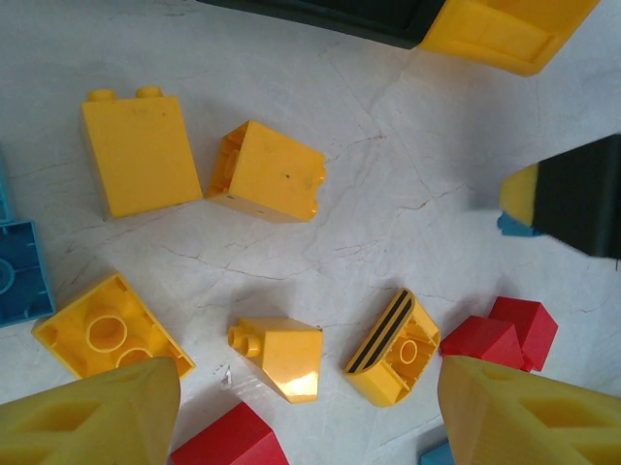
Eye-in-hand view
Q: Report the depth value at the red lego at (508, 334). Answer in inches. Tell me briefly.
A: The depth is 9.6in.
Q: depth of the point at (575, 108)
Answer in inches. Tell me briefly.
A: 14.1in or so.
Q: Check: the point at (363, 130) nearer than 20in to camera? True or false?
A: True
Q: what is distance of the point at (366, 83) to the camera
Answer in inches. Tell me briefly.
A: It's about 8.8in away.
